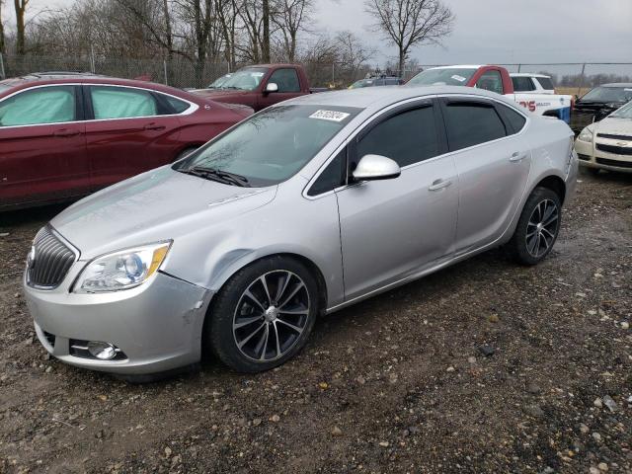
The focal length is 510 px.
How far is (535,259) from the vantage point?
441 cm

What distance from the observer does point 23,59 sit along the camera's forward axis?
1462 cm

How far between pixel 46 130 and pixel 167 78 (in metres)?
13.2

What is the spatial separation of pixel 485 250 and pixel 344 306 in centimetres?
144

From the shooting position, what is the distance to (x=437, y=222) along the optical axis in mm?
3523

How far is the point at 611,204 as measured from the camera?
21.8 feet

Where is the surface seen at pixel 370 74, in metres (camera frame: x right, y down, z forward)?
(2.98, -8.82, 27.55)

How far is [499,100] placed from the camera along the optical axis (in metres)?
4.18

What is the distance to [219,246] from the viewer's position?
2.63 m

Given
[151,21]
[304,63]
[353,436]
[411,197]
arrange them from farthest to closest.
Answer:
[304,63], [151,21], [411,197], [353,436]

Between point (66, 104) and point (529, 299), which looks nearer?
point (529, 299)

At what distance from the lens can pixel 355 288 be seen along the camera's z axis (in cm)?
323

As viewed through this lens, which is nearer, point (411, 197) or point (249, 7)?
point (411, 197)

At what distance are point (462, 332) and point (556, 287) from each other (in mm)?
1172

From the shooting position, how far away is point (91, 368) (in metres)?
2.64

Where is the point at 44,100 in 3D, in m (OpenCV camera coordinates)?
(-2.87, -1.45, 5.37)

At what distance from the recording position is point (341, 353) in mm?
3156

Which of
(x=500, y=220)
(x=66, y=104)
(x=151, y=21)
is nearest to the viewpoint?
(x=500, y=220)

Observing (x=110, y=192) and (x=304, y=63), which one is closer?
(x=110, y=192)

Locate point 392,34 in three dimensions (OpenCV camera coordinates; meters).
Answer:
(5.00, -13.25, 33.12)

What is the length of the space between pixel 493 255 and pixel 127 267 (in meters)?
3.40

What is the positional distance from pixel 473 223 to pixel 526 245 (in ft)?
2.65

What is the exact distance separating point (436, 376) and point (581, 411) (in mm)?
739
